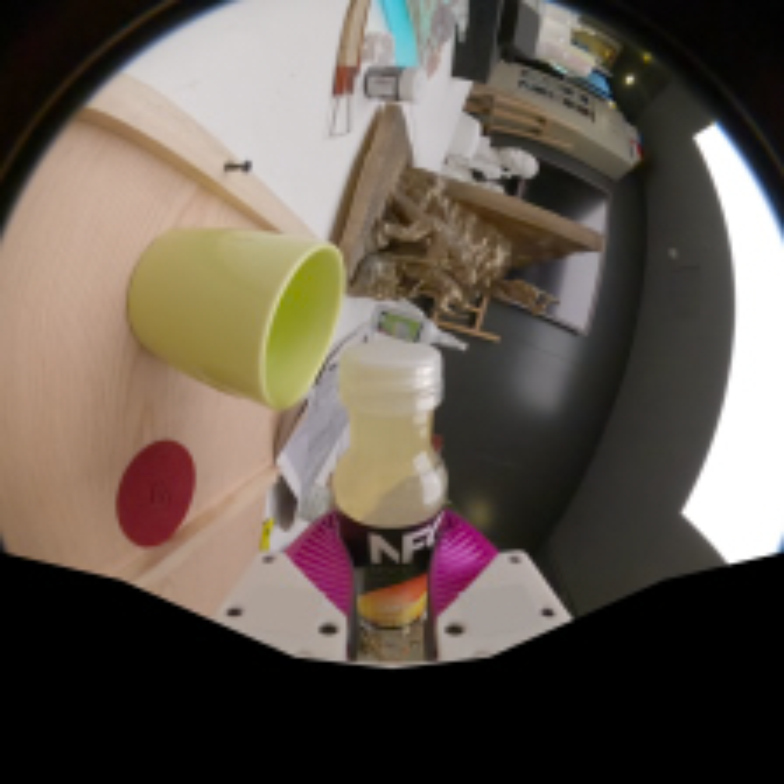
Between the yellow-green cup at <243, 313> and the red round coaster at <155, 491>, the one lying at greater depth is the red round coaster.
